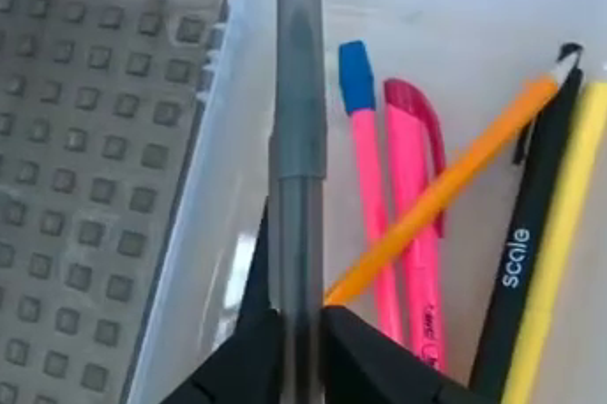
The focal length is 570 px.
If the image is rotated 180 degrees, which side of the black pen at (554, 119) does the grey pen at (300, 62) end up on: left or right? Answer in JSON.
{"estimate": "right"}

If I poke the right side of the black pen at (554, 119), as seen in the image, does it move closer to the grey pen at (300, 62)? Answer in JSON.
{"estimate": "yes"}

